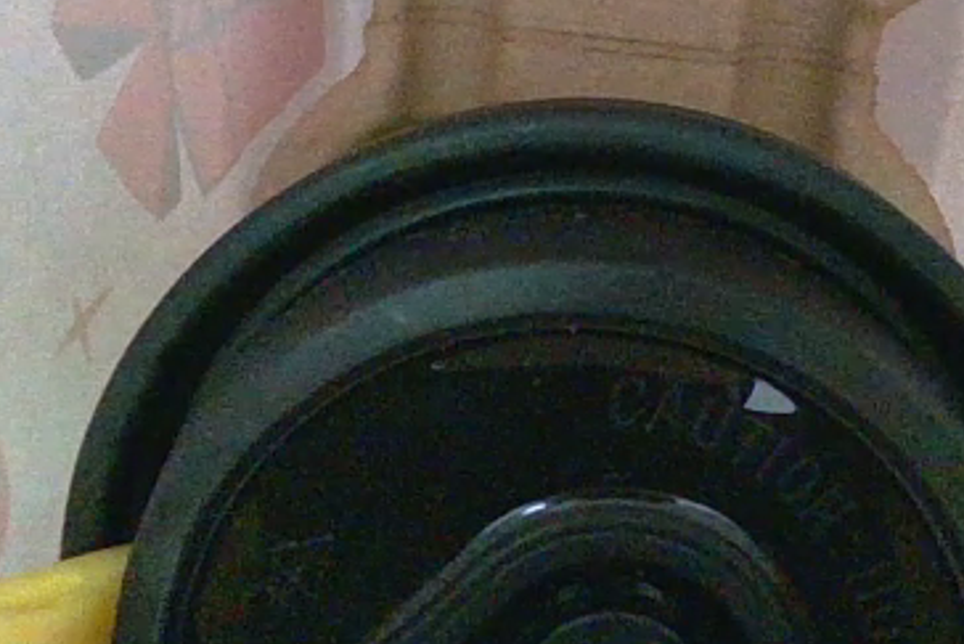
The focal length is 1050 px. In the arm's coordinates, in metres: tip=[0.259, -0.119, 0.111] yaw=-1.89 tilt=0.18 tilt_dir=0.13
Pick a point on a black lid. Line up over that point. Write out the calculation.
Black lid: at (591, 361)
Where the gripper would land: (580, 587)
Offset right in the image ≈ 0.001 m
Offset up in the image ≈ 0.028 m
Image right, in the arm's axes = (cos(yaw), sin(yaw)) = (cos(-1.89), sin(-1.89)) = (-0.314, -0.949)
Image up, in the arm's axes = (-sin(yaw), cos(yaw)) = (0.949, -0.314)
Move = offset right * image right + offset up * image up = 0.001 * (-0.314, -0.949) + 0.028 * (0.949, -0.314) = (0.026, -0.010) m
New position = tip + move = (0.259, -0.119) + (0.026, -0.010) = (0.285, -0.129) m
Length of the move = sqrt(0.026^2 + (-0.010)^2) = 0.028 m
Already lined up (within 0.02 m)? 0.028 >= 0.02, so no
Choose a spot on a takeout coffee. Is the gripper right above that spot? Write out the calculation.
Takeout coffee: at (576, 465)
Where the gripper would land: (580, 587)
Offset right in the image ≈ 0.000 m
Offset up in the image ≈ 0.021 m
Image right, in the arm's axes = (cos(yaw), sin(yaw)) = (cos(-1.89), sin(-1.89)) = (-0.314, -0.949)
Image up, in the arm's axes = (-sin(yaw), cos(yaw)) = (0.949, -0.314)
Move = offset right * image right + offset up * image up = 0.000 * (-0.314, -0.949) + 0.021 * (0.949, -0.314) = (0.020, -0.007) m
New position = tip + move = (0.259, -0.119) + (0.020, -0.007) = (0.279, -0.126) m
Length of the move = sqrt(0.020^2 + (-0.007)^2) = 0.021 m
Lined up (within 0.02 m)? 0.021 >= 0.02, so no
